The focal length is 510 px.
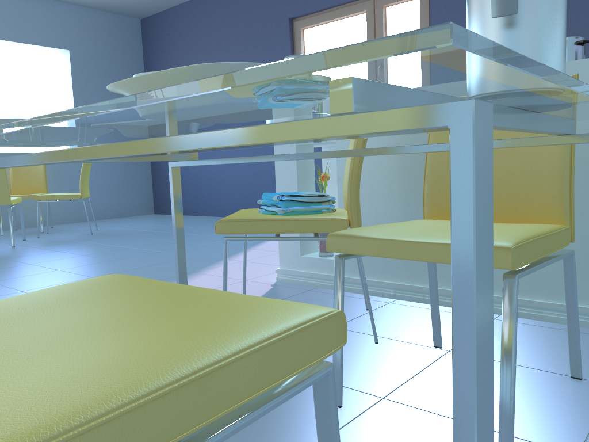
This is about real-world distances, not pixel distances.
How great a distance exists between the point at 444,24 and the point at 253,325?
0.95 feet

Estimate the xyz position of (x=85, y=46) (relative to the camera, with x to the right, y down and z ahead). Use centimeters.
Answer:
(-245, -204, 598)

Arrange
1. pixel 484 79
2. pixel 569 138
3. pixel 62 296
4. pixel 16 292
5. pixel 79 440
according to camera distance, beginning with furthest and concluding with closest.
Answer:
pixel 16 292 → pixel 569 138 → pixel 62 296 → pixel 484 79 → pixel 79 440

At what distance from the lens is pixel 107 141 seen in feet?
2.88

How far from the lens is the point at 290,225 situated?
1464 mm

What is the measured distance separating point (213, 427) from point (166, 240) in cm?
377

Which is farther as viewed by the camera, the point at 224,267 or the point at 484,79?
the point at 224,267

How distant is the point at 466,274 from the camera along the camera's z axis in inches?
12.2

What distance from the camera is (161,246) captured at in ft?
12.2

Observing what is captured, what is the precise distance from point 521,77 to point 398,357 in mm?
1105

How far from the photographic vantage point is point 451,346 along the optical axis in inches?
56.7

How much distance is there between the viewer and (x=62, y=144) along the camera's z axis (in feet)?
2.96

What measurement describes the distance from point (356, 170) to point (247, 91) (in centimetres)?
107

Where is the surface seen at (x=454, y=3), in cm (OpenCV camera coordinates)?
(122, -167, 391)

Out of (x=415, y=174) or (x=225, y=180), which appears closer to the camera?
(x=415, y=174)

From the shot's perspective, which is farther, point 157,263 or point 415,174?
point 157,263

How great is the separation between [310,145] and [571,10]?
235 cm

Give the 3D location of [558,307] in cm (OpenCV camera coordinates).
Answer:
(82, 27, 159)

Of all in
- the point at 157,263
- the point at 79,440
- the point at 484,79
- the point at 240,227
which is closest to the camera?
the point at 79,440

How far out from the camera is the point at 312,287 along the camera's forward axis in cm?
223

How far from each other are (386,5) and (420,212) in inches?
120

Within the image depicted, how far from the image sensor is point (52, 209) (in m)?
5.76

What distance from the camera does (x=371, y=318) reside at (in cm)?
148
